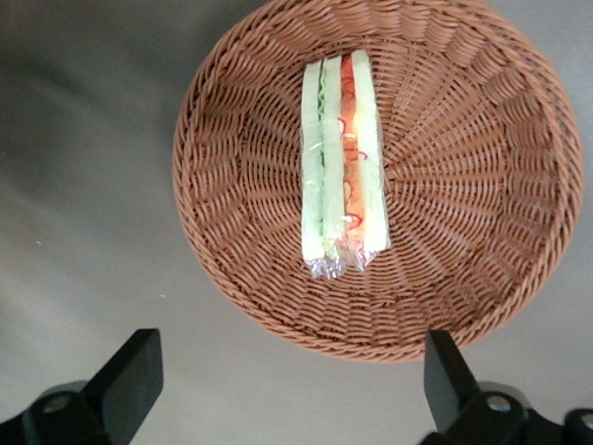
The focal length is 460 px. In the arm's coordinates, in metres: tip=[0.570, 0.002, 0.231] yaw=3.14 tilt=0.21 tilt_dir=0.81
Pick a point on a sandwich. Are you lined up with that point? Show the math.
Sandwich: pixel (342, 167)
Going straight down, the gripper lands at: (336, 220)
Gap right in the picture ~ 0.001 m
Gap up in the picture ~ 0.025 m
Picture right, in the arm's axes = (cos(yaw), sin(yaw)) = (cos(3.14), sin(3.14)) = (-1.000, 0.002)
Picture up, in the arm's axes = (-sin(yaw), cos(yaw)) = (-0.002, -1.000)
Move = gap right * picture right + gap up * picture up = 0.001 * (-1.000, 0.002) + 0.025 * (-0.002, -1.000) = (-0.001, -0.025) m
New position = tip + move = (0.570, 0.002) + (-0.001, -0.025) = (0.569, -0.023) m
Distance to move = sqrt((-0.001)**2 + (-0.025)**2) = 0.025 m
Lined up (within 0.02 m)? 0.025 >= 0.02, so no
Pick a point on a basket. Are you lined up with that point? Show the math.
Basket: pixel (492, 137)
Going straight down, the gripper lands at: (336, 220)
Gap right in the picture ~ 0.106 m
Gap up in the picture ~ 0.029 m
Picture right, in the arm's axes = (cos(yaw), sin(yaw)) = (cos(3.14), sin(3.14)) = (-1.000, 0.002)
Picture up, in the arm's axes = (-sin(yaw), cos(yaw)) = (-0.002, -1.000)
Move = gap right * picture right + gap up * picture up = 0.106 * (-1.000, 0.002) + 0.029 * (-0.002, -1.000) = (-0.106, -0.029) m
New position = tip + move = (0.570, 0.002) + (-0.106, -0.029) = (0.464, -0.027) m
Distance to move = sqrt((-0.106)**2 + (-0.029)**2) = 0.110 m
Lined up (within 0.02 m)? 0.110 >= 0.02, so no
